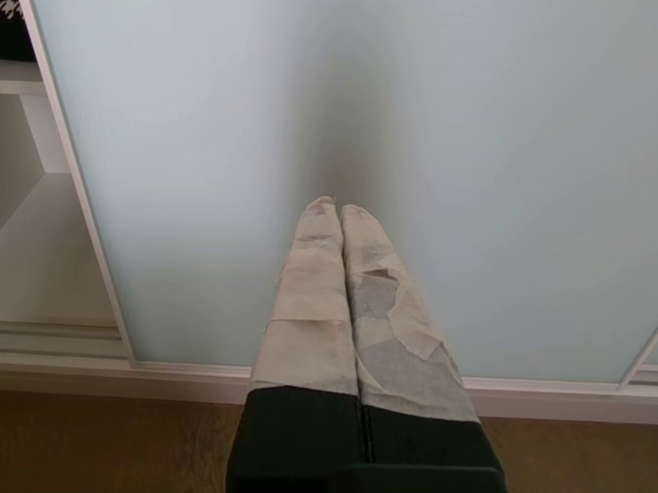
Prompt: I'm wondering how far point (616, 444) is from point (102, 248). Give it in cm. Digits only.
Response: 84.8

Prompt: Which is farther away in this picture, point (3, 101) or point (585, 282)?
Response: point (3, 101)

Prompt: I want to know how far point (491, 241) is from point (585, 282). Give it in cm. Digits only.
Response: 15.1

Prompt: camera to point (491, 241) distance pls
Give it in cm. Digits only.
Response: 66.4

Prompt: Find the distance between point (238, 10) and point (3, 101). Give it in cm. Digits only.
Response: 82.3

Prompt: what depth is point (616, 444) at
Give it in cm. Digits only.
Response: 85.5

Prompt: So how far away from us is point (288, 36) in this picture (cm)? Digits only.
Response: 50.3

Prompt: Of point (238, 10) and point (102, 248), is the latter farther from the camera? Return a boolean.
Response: true

